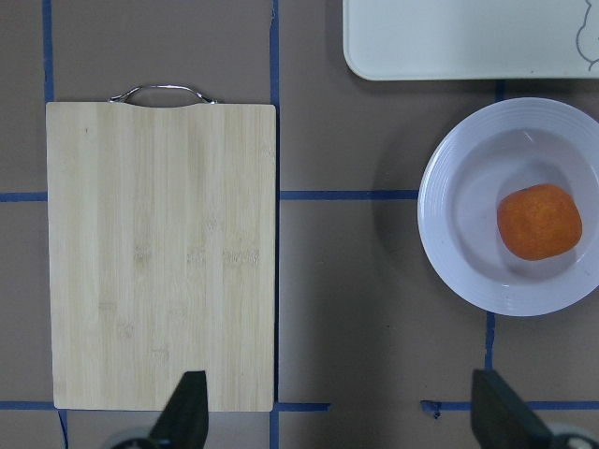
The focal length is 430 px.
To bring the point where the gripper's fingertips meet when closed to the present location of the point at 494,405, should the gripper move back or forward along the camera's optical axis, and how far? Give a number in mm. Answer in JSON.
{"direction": "back", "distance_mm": 32}

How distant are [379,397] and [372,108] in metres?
0.32

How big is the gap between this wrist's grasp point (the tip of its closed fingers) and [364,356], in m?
0.34

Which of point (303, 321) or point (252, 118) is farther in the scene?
point (303, 321)

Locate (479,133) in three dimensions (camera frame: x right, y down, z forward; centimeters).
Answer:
(17.7, -9.1, 43.4)

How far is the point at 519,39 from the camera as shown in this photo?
1.491 feet

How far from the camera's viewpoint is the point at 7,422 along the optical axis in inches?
18.99

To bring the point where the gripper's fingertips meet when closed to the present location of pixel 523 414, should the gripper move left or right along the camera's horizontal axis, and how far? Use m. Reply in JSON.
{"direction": "right", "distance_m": 0.047}

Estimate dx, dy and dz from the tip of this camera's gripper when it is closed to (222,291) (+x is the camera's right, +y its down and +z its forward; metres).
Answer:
(-0.098, 0.013, 0.297)

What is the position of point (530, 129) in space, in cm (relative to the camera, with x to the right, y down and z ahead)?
(23.0, -9.6, 43.9)

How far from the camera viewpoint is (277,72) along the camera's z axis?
1.498 feet

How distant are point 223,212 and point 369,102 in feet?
0.64

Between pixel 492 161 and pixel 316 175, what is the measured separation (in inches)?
7.28

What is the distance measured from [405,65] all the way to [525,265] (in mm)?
248

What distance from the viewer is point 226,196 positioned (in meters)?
0.45

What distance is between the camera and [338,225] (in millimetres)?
470

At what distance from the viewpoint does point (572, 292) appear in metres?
0.45

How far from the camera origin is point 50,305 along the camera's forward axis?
472 mm

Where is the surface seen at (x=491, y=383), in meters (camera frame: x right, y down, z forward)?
(0.058, 0.050, 0.134)

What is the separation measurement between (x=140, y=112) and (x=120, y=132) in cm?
2.9

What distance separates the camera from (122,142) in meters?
0.44

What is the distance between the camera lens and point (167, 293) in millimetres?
456

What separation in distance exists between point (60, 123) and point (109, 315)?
0.676 ft

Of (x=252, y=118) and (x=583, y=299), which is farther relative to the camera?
(x=583, y=299)
